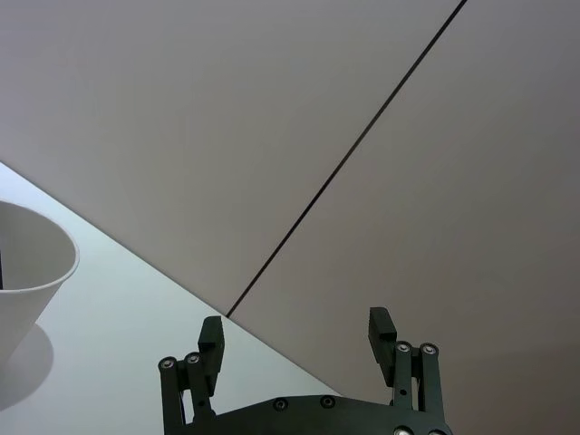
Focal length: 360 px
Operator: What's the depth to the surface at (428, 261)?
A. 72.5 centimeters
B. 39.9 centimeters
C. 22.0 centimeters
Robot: B. 39.9 centimeters
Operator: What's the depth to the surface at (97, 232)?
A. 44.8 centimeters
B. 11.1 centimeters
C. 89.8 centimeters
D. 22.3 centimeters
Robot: A. 44.8 centimeters
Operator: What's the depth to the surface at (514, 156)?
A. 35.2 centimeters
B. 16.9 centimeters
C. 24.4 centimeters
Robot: A. 35.2 centimeters
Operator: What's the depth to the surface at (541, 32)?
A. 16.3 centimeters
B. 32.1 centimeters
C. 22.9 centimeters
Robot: B. 32.1 centimeters
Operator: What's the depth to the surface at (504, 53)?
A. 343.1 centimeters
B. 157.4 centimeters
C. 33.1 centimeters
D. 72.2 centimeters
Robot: C. 33.1 centimeters
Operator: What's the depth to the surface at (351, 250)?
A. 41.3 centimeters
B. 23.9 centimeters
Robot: A. 41.3 centimeters
